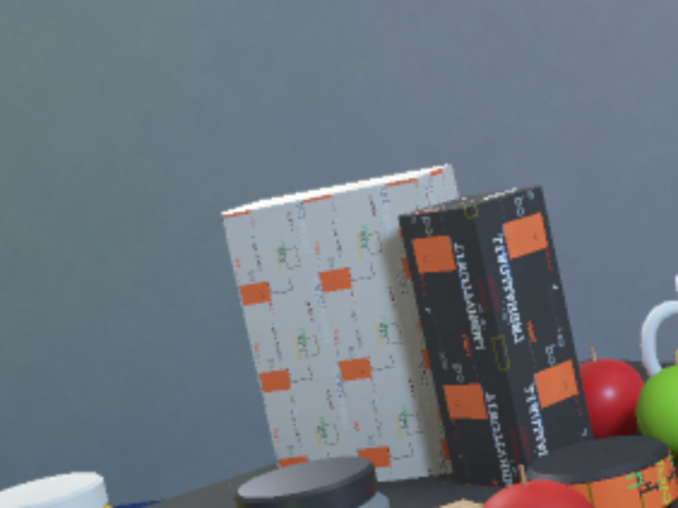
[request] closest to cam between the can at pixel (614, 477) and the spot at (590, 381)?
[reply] The can at pixel (614, 477).
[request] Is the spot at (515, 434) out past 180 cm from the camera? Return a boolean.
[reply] False
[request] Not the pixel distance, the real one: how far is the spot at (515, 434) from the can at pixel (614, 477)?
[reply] About 14.5 cm.
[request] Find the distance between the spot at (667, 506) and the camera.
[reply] About 95.1 cm.
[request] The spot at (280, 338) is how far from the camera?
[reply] About 119.8 cm.
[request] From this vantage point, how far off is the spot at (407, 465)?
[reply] About 117.4 cm.
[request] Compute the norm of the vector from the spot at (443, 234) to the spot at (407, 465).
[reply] About 18.4 cm.
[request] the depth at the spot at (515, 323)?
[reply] About 107.6 cm.
